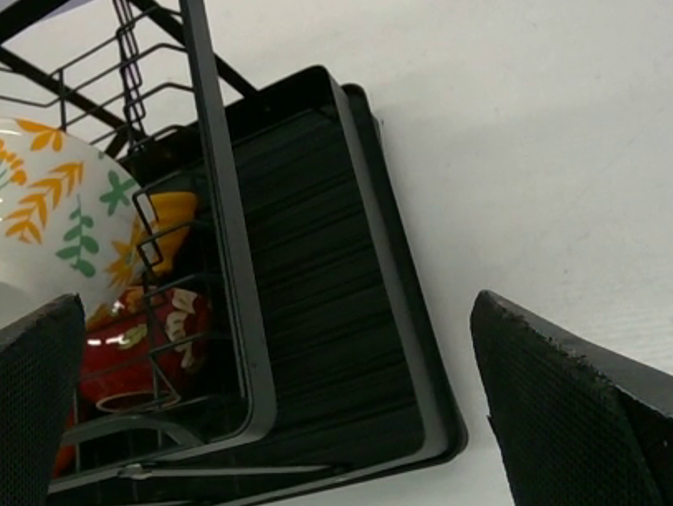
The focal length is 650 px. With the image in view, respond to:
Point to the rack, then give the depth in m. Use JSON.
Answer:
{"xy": [339, 305], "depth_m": 0.497}

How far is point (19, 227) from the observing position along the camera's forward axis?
236 mm

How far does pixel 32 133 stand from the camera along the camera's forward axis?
0.245m

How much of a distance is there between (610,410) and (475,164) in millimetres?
440

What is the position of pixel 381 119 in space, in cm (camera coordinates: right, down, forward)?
(3.8, -11.5, 56.2)

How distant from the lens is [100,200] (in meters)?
0.256

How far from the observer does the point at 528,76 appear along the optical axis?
51.9cm

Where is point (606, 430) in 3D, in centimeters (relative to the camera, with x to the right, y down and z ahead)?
(3.6, 2.4, 9.3)

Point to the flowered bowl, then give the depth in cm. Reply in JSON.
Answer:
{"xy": [9, 220], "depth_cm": 23.4}

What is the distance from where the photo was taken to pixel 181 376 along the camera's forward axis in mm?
448

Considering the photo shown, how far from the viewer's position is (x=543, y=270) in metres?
0.472

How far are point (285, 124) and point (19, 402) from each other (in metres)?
0.469

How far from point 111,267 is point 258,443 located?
0.876ft

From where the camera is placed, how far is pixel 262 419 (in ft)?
0.733

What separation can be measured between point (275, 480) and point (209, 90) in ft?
0.973

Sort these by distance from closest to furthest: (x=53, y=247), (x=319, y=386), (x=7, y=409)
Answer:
(x=7, y=409) → (x=53, y=247) → (x=319, y=386)

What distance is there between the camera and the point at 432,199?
20.54 inches

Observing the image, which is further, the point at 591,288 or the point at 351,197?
the point at 351,197

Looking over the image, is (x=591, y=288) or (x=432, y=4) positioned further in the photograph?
(x=432, y=4)
